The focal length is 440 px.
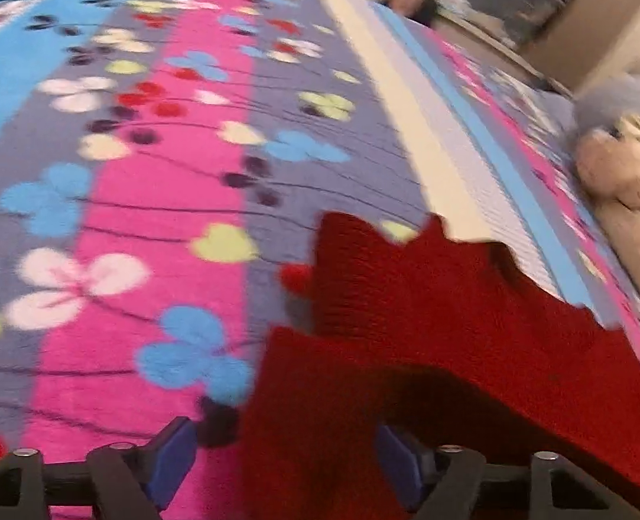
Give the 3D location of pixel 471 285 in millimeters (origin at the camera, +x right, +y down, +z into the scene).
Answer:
(130, 19, 364)

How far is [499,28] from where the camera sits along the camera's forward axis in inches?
76.55

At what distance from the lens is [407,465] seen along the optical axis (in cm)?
9.8

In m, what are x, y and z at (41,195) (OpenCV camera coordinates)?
(-0.186, -0.049, 0.253)

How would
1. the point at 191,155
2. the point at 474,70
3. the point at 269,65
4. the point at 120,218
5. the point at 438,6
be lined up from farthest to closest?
the point at 438,6 > the point at 474,70 > the point at 269,65 > the point at 191,155 > the point at 120,218

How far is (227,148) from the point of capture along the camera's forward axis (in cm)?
38.2

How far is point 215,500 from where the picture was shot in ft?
0.60

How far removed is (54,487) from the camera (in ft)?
0.23

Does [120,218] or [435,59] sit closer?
[120,218]

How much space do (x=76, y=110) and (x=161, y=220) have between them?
0.503 feet

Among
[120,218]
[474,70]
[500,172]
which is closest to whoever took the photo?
[120,218]

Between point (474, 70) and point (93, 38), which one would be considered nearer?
point (93, 38)

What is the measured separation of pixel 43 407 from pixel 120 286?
0.287 feet

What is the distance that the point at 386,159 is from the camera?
507 millimetres

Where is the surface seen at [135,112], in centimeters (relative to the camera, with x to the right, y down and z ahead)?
(-16.4, -13.9, 36.1)

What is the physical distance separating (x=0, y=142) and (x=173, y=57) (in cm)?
25.7

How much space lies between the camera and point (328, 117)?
0.51m

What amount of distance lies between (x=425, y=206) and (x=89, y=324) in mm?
369

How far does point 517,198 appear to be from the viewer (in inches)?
26.03

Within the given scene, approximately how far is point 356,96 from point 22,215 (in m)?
0.49

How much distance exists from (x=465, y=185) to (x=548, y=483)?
0.54 metres

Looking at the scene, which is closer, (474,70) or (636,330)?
(636,330)

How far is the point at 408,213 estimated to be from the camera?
447mm
